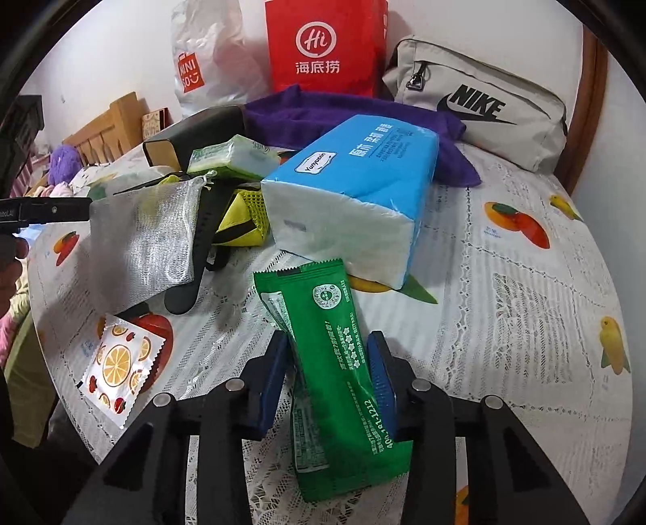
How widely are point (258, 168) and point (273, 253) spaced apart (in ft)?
0.240

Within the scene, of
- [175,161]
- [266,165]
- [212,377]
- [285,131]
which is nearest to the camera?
[212,377]

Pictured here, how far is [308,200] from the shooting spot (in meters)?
0.124

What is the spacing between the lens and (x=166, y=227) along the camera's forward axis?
0.410 feet

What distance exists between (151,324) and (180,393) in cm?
5.3

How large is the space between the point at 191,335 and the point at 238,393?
7.5cm

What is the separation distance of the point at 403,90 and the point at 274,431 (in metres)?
0.489

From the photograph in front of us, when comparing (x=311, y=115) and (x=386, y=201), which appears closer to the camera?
(x=386, y=201)

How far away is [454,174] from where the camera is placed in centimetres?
21.8

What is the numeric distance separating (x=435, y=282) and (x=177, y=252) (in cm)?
15.7

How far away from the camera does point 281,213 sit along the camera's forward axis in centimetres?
14.0

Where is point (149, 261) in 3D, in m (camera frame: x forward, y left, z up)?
(0.117, 0.103, 0.007)

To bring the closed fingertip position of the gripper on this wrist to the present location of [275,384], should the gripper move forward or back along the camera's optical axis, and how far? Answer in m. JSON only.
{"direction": "back", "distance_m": 0.044}

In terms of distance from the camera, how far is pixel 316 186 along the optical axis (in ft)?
0.388

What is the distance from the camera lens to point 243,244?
0.162m

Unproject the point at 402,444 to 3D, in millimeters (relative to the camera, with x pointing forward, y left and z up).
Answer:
(87, -33, -74)

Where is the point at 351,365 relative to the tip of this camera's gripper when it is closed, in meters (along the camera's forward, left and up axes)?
(-0.017, -0.010, -0.007)

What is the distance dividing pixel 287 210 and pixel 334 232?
0.030m

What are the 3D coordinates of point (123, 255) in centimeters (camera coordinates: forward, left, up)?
(11.6, 12.8, 1.2)

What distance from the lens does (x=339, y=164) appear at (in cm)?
12.9

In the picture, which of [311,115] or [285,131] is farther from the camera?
[311,115]

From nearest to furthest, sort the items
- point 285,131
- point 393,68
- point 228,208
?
1. point 228,208
2. point 285,131
3. point 393,68

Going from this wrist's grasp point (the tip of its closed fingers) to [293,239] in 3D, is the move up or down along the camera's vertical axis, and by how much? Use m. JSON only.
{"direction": "up", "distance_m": 0.058}

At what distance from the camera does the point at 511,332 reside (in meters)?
0.122

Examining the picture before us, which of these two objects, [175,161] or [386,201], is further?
[175,161]

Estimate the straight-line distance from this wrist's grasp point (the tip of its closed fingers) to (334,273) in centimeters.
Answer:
3.9

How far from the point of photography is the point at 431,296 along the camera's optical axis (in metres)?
0.142
